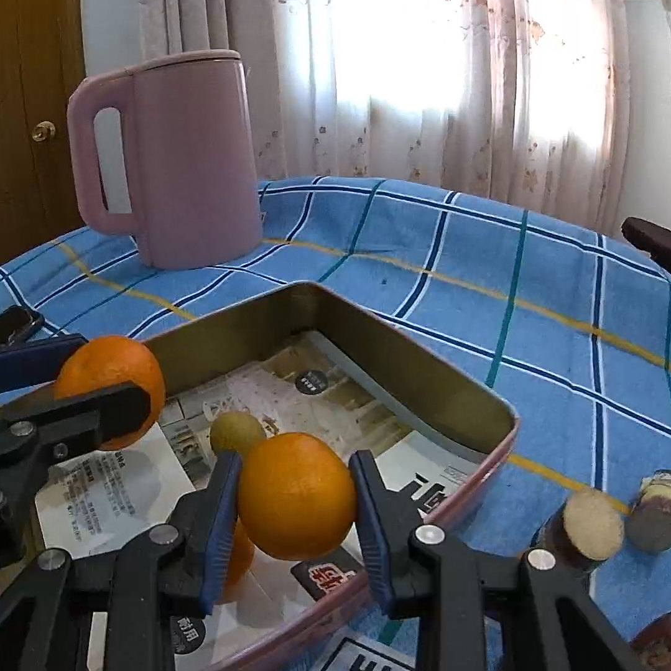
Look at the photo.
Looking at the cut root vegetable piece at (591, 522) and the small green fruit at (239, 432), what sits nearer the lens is the cut root vegetable piece.
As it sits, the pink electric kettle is 7.7 inches tall.
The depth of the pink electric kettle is 12.1 inches.
